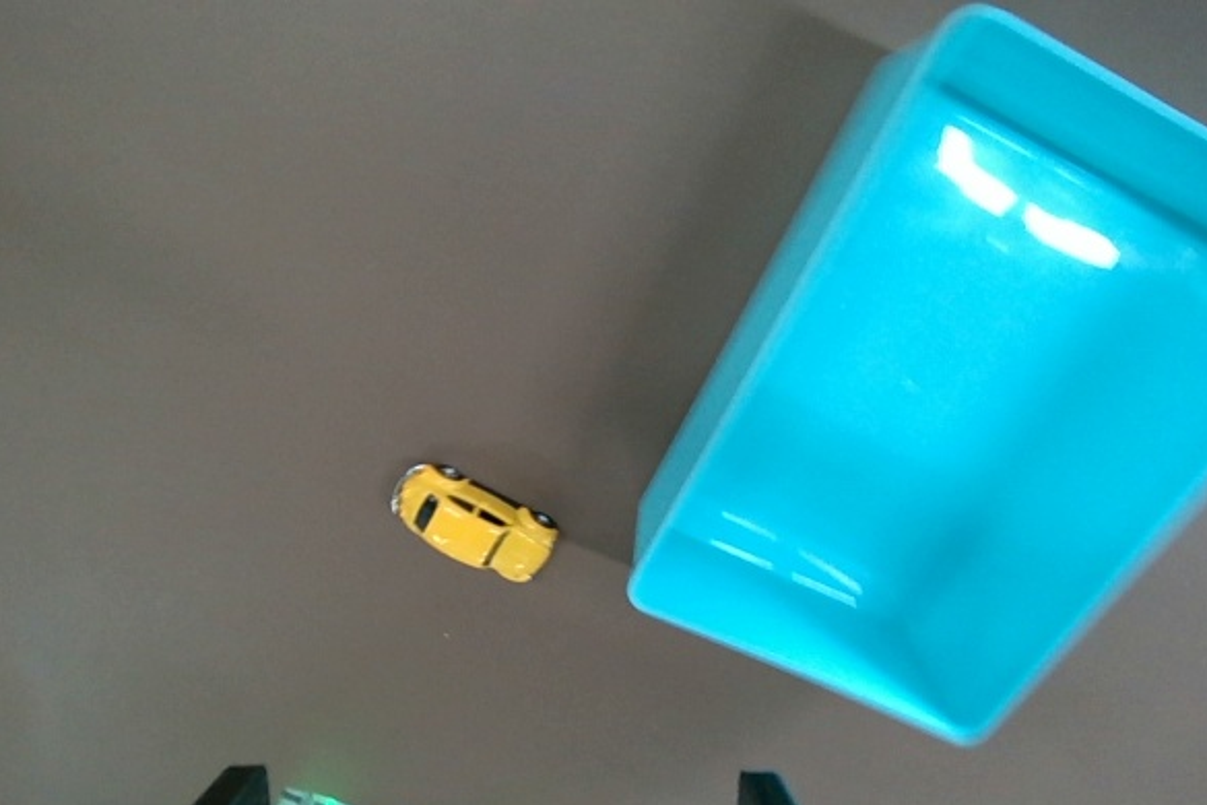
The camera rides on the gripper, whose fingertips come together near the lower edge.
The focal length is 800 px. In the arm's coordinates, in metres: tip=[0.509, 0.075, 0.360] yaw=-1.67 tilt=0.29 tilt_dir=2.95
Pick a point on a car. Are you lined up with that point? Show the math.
Car: at (475, 521)
Going straight down, the gripper lands at: (555, 364)
Error right in the image: about -0.051 m
Error up in the image: about -0.092 m
Image right, in the arm's axes = (cos(yaw), sin(yaw)) = (cos(-1.67), sin(-1.67)) = (-0.099, -0.995)
Image up, in the arm's axes = (-sin(yaw), cos(yaw)) = (0.995, -0.099)
Move = error right * image right + error up * image up = -0.051 * (-0.099, -0.995) + (-0.092) * (0.995, -0.099) = (-0.086, 0.060) m
New position = tip + move = (0.509, 0.075) + (-0.086, 0.060) = (0.423, 0.135) m
Length of the move = sqrt((-0.086)^2 + 0.060^2) = 0.105 m
Lined up (within 0.02 m)? 0.105 >= 0.02, so no
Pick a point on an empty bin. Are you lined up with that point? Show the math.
Empty bin: at (931, 393)
Going straight down, the gripper lands at: (555, 364)
Error right in the image: about 0.234 m
Error up in the image: about -0.018 m
Image right, in the arm's axes = (cos(yaw), sin(yaw)) = (cos(-1.67), sin(-1.67)) = (-0.099, -0.995)
Image up, in the arm's axes = (-sin(yaw), cos(yaw)) = (0.995, -0.099)
Move = error right * image right + error up * image up = 0.234 * (-0.099, -0.995) + (-0.018) * (0.995, -0.099) = (-0.041, -0.231) m
New position = tip + move = (0.509, 0.075) + (-0.041, -0.231) = (0.468, -0.156) m
Length of the move = sqrt((-0.041)^2 + (-0.231)^2) = 0.235 m
Lined up (within 0.02 m)? 0.235 >= 0.02, so no
